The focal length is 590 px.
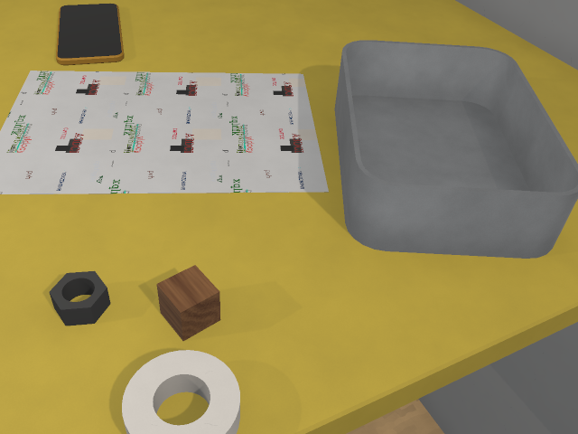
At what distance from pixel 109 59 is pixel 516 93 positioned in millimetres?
430

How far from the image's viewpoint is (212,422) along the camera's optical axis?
319mm

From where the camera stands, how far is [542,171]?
0.497 m

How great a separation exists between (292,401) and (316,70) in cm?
42.4

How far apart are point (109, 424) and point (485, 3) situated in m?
0.731

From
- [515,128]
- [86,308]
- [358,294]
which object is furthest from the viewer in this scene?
[515,128]

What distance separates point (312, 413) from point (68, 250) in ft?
0.718

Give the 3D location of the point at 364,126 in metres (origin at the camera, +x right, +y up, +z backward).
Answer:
(0.075, 0.090, -0.582)

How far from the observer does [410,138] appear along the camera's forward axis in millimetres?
570

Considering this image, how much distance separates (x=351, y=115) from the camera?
48.1 centimetres

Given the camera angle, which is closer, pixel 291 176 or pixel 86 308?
pixel 86 308

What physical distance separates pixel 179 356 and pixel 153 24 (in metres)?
0.514

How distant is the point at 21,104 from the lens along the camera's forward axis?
57.9 centimetres

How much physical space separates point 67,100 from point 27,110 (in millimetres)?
39

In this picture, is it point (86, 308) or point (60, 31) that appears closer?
point (86, 308)

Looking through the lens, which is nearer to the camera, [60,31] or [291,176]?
[291,176]

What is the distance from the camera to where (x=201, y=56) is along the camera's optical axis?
678 millimetres

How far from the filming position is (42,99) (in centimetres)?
58.7

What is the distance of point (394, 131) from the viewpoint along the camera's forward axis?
0.578 m

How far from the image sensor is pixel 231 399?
330 millimetres

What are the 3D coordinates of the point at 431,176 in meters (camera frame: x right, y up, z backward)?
(0.128, 0.036, -0.526)

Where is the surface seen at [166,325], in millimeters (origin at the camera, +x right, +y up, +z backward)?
(-81, -72, -389)

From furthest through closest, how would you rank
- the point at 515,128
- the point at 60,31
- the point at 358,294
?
the point at 60,31, the point at 515,128, the point at 358,294
